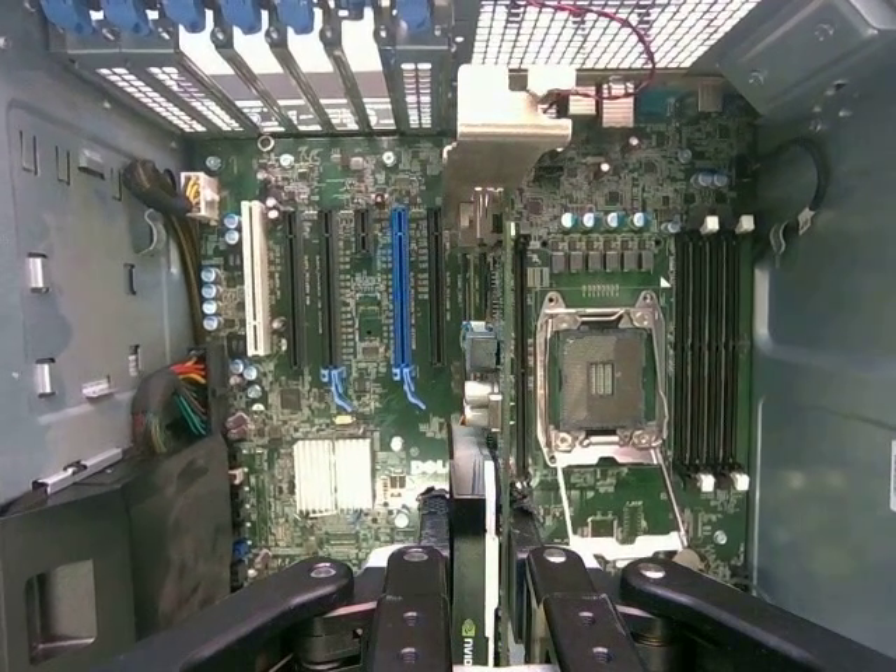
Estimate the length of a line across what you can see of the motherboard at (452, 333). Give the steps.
True span ~ 31.5 cm
Endpoints: (211, 332), (748, 335)
Apparent span = sqrt((748 - 211)**2 + (335 - 332)**2) = 537 px
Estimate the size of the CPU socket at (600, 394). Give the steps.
True span ~ 8.6 cm
Endpoints: (599, 309), (602, 457)
Apparent span = sqrt((602 - 599)**2 + (457 - 309)**2) = 148 px
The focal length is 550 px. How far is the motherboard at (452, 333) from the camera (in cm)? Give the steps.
Distance = focal length * true span / apparent span = 550 * 31.5 / 537 = 32.3 cm
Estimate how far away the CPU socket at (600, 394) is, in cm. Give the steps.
Distance = focal length * true span / apparent span = 550 * 8.6 / 148 = 32.0 cm
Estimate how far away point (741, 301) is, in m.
0.323
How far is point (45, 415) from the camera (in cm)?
20.0
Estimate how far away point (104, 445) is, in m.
0.234
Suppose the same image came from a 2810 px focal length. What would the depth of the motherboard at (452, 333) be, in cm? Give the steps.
Distance = focal length * true span / apparent span = 2810 * 31.5 / 537 = 164.8 cm
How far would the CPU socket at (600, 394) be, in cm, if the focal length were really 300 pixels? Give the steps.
Distance = focal length * true span / apparent span = 300 * 8.6 / 148 = 17.4 cm
